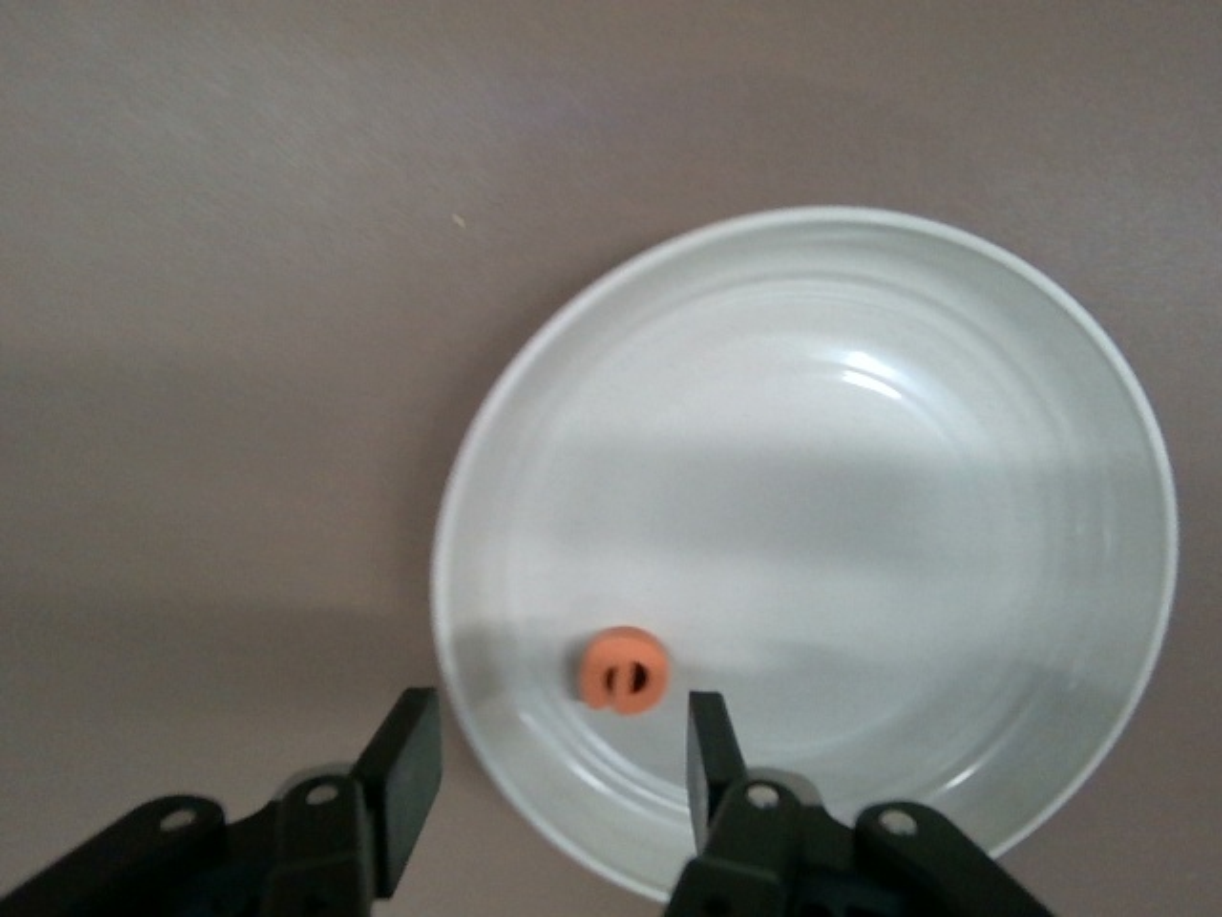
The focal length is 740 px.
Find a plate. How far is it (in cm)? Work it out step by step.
Pixel: (860, 495)
Endpoints: (430, 596), (1173, 494)
Size in the image = √((1173 − 430)² + (596 − 494)²) = 750 px
True size ≈ 19.5 cm
Depth = focal length × true size / size in the image = 740 × 19.5 / 750 = 19.2 cm
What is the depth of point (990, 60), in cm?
19.3
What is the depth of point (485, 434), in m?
0.184
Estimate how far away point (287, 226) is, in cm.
19.5
